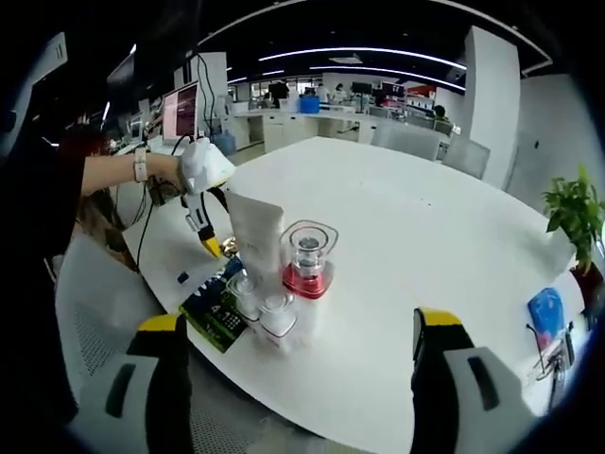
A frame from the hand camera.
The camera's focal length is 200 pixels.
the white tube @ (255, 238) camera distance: 6.2 in
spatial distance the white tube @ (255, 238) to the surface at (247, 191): 17.2 in
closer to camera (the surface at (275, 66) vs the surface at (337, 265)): the surface at (337, 265)
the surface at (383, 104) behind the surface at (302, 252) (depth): 121.7 in
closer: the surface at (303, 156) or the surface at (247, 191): the surface at (247, 191)
